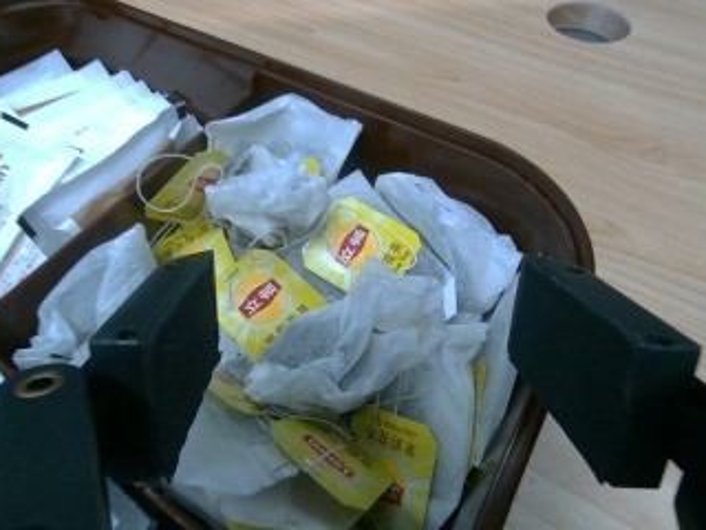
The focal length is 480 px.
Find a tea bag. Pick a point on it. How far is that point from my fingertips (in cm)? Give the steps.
Where the fingertips would meet: pixel (354, 292), depth ≈ 11.2 cm
Tea bag: pixel (482, 257), depth ≈ 14.1 cm
Forward = object depth - fingertip depth = 14.1 - 11.2 = 2.9 cm
Right of the fingertips ≈ 4.0 cm
Down from the fingertips ≈ -0.9 cm
Total distance = sqrt(forward^2 + right^2 + down^2) = sqrt(2.9^2 + 4.0^2 + (-0.9)^2) = 5.0 cm
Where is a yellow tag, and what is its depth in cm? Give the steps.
Position in the image: (360, 237)
Edges: (340, 286), (382, 215)
Size in pixels = sqrt((382 - 340)^2 + (286 - 215)^2) = 82 px
Actual size ≈ 2.6 cm
Distance from the camera = focal length * actual size / size in pixels = 480 * 2.6 / 82 = 15.2 cm
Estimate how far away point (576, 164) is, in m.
0.225
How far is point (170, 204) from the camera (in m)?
0.149
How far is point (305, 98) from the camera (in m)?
0.165
